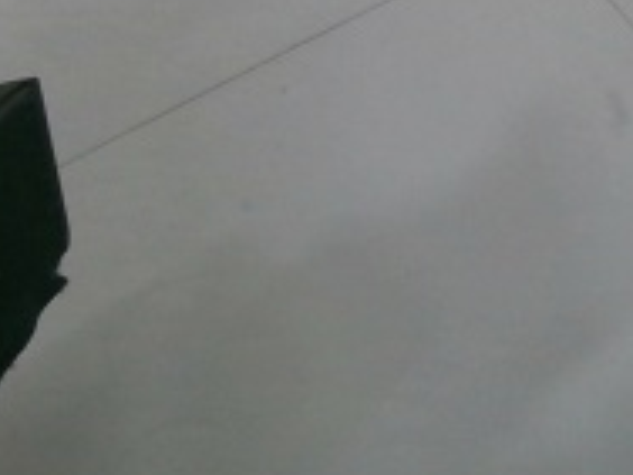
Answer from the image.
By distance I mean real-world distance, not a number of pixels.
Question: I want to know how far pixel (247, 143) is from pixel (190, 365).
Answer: 1.7 inches.

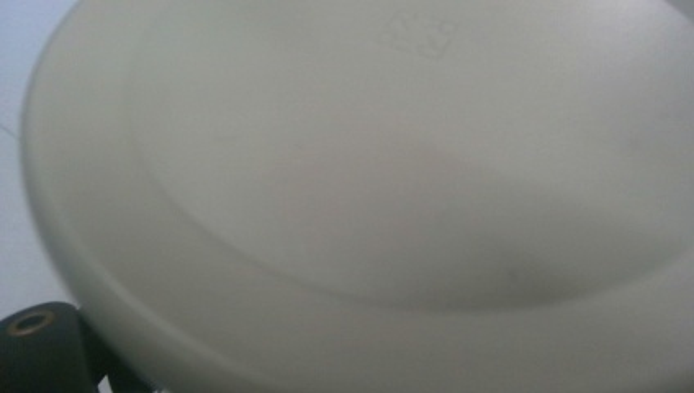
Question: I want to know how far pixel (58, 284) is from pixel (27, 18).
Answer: 8.6 inches.

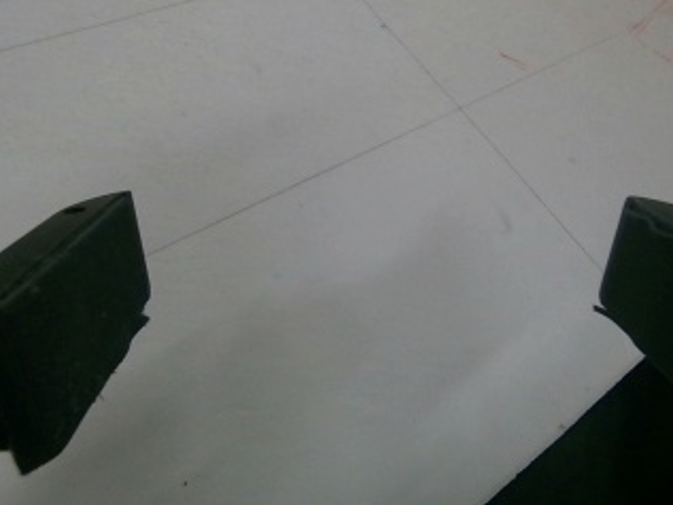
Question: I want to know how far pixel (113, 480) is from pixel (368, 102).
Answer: 5.7 inches.

